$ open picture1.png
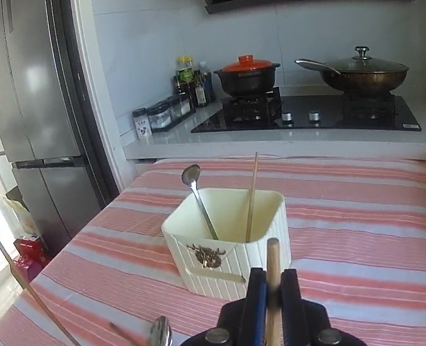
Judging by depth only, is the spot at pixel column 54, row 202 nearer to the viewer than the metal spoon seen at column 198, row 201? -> no
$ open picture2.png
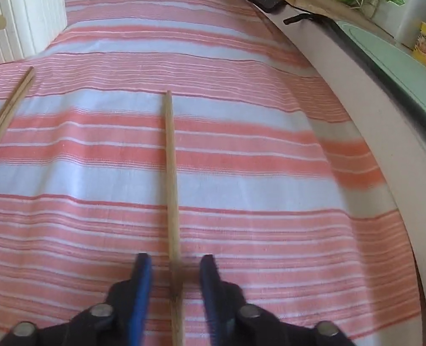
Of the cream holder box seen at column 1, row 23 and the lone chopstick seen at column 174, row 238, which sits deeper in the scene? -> cream holder box
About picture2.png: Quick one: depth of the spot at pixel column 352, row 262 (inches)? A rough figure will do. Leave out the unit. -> 6
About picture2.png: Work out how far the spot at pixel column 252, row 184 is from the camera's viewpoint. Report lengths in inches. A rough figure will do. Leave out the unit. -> 7
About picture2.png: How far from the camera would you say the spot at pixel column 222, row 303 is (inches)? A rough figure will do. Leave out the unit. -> 3
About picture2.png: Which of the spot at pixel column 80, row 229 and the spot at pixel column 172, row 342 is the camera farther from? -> spot at pixel column 80, row 229
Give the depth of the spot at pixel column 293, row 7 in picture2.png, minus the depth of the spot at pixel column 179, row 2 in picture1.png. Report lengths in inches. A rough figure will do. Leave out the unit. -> -40
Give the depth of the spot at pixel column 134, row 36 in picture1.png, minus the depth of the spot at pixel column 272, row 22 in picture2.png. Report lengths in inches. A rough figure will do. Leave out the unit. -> 27
